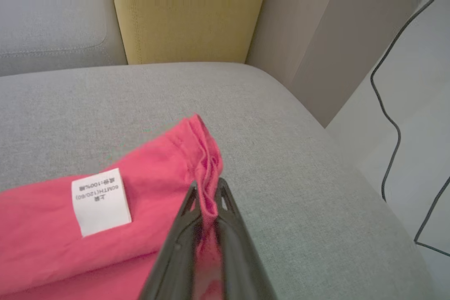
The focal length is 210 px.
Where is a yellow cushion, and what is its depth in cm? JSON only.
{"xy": [183, 30], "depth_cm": 41.8}
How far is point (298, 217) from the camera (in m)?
0.207
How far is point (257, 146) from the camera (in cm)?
26.2
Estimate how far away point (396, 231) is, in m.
0.209
